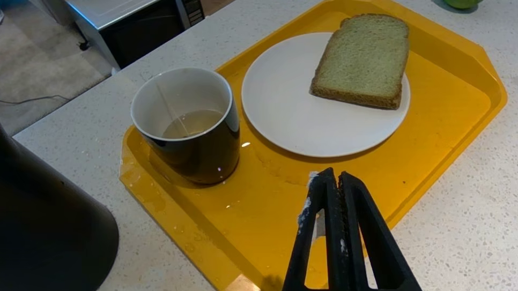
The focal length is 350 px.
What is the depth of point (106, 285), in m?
0.328
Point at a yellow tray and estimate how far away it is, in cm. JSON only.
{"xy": [229, 221], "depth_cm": 35.7}
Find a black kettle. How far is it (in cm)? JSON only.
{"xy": [38, 229], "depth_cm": 25.5}
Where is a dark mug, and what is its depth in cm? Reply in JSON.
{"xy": [186, 95], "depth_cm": 34.4}
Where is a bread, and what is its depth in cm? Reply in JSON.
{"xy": [360, 71], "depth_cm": 41.8}
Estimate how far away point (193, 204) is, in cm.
36.5
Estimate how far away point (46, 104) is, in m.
1.527
